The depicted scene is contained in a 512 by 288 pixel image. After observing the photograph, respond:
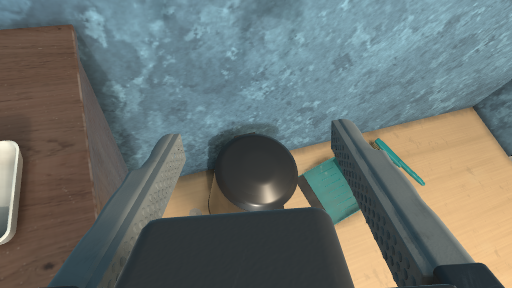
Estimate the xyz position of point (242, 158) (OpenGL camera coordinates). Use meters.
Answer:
(-0.039, -0.041, -0.878)

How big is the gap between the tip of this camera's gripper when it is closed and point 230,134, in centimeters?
87.1

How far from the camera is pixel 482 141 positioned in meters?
1.63

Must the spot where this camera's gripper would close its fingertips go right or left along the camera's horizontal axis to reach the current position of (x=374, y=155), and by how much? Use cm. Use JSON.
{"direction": "right", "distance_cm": 4.8}

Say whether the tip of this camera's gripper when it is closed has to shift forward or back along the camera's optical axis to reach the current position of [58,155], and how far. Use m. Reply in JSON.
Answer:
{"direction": "forward", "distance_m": 0.223}

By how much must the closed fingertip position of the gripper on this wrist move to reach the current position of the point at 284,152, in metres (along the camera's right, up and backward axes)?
(0.086, -0.028, -0.758)

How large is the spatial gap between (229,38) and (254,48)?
0.244ft

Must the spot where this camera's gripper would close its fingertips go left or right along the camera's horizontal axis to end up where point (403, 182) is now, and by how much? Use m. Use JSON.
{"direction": "right", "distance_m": 0.051}

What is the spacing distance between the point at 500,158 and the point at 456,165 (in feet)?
0.96

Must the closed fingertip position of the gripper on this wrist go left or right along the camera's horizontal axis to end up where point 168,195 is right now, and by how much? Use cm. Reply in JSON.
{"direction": "left", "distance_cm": 4.0}

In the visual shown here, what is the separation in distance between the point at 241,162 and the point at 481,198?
4.169 feet

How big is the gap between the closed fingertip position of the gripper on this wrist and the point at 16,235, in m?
0.34

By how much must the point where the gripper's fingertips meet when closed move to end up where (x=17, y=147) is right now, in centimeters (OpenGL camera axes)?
(-27.8, -0.6, -18.8)

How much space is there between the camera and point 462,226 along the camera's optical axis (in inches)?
53.68

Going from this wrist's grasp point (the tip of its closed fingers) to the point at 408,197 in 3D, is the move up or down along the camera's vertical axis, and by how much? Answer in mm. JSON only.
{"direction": "down", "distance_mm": 19}

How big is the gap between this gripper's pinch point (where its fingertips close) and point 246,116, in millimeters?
797

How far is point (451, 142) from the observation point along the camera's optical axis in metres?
1.58

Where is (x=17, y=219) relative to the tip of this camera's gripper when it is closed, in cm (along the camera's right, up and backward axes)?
(-27.2, -8.8, -18.1)

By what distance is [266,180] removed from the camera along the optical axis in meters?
0.86

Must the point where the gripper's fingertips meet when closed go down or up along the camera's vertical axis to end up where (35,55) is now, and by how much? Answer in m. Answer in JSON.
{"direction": "up", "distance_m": 0.128}
